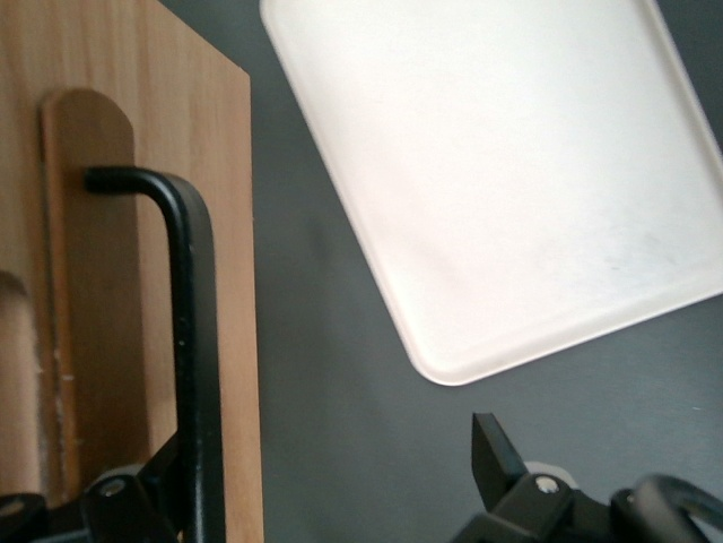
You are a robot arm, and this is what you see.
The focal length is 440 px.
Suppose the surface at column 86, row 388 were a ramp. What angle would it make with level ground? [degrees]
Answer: 85
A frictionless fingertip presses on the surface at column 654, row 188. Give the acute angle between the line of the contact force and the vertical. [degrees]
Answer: 0
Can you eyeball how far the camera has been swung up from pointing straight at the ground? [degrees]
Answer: 14
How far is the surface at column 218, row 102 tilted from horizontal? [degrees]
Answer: 85
